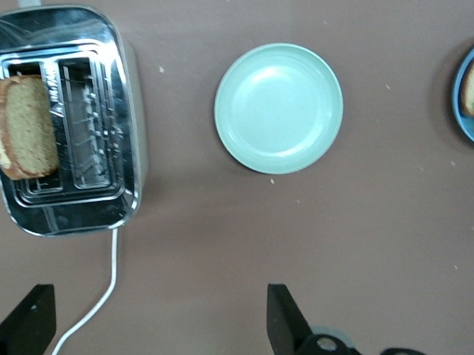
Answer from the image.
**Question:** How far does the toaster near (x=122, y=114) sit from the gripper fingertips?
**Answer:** That's about 25.1 centimeters.

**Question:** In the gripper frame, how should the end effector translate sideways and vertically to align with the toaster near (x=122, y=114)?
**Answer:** You'd move 5.7 centimeters left and 8.6 centimeters up.

